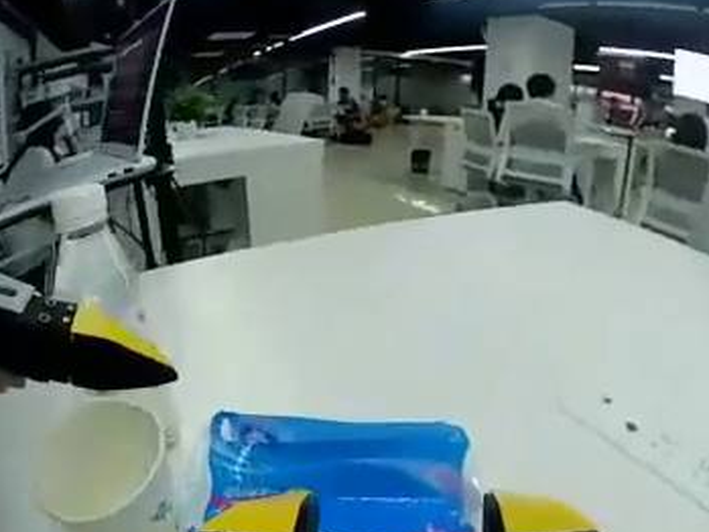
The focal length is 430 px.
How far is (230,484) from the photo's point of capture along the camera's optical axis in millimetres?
173

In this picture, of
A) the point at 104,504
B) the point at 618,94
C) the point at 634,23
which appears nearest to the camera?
the point at 104,504

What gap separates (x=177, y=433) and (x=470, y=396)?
0.217 m

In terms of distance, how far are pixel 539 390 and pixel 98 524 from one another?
0.310 metres

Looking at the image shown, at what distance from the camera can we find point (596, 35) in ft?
12.889

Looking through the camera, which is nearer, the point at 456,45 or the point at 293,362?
the point at 293,362

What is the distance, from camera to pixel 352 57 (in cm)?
492.3

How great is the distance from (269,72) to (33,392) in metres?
5.555

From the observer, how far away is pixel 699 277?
0.520 meters

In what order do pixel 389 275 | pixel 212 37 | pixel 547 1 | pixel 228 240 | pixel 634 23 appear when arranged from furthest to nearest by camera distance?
pixel 212 37 > pixel 547 1 > pixel 634 23 > pixel 228 240 > pixel 389 275

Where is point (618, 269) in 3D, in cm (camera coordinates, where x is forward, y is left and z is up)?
(54.1, -37.8, 0.2)

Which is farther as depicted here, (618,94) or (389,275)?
(618,94)

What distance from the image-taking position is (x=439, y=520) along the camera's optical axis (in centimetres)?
16.0

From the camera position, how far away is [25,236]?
4.334ft

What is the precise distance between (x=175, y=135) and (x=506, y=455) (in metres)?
2.859

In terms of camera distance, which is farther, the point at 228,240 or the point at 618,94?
the point at 618,94

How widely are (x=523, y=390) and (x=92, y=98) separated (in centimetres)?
496.7

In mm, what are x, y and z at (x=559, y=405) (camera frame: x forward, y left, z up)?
(290, -155, -104)

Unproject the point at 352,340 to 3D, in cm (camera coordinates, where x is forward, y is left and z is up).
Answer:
(38.6, 0.2, -6.7)

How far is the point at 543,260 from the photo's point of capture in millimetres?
568

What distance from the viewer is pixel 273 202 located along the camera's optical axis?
6.231ft

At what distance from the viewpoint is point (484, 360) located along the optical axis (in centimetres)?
35.2

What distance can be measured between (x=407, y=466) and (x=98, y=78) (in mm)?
4991
